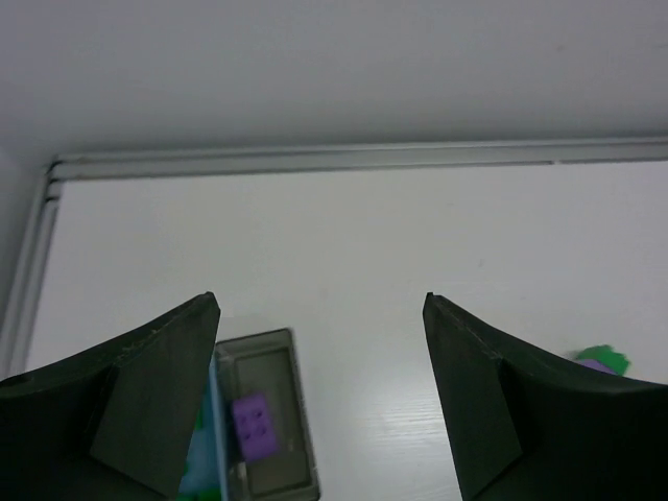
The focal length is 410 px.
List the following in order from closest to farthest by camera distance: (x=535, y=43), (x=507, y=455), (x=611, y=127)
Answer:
1. (x=507, y=455)
2. (x=535, y=43)
3. (x=611, y=127)

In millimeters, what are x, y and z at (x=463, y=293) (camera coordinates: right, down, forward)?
(159, 54, 515)

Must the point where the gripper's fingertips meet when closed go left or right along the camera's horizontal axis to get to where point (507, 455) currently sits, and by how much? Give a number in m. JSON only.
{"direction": "right", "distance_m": 0.039}

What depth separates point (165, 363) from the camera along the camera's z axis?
0.344 feet

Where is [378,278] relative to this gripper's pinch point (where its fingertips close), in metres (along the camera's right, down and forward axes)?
(0.057, 0.015, 0.367)

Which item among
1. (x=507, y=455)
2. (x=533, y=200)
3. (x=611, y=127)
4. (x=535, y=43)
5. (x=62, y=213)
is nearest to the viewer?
(x=507, y=455)

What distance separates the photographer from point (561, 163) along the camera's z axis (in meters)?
0.61

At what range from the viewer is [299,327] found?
486mm

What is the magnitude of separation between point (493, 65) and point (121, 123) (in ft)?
1.58

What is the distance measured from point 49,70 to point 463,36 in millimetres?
465

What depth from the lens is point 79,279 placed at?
0.49m

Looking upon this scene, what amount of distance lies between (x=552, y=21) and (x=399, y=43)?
6.81 inches

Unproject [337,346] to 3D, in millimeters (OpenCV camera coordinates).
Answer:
(0, 111, 480)

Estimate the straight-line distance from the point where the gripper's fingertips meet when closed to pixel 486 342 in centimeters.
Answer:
6.9

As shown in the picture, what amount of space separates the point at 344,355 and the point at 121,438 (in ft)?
1.33

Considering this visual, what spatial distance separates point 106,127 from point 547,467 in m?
0.61

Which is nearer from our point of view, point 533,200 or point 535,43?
point 535,43

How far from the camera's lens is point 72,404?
6.8cm

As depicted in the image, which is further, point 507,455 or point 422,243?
point 422,243

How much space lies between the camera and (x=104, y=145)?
0.57 meters

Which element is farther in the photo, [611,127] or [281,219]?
[611,127]

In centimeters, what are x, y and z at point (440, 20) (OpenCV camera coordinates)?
(11.1, -25.0, 43.9)

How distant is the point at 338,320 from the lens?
492 mm

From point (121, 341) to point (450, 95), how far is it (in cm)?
54.2

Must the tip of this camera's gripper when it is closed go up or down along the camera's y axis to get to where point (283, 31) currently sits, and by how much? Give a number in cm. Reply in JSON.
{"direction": "up", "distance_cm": 25.2}

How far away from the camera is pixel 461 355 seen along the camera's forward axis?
10.5cm

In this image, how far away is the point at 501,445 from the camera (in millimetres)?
80
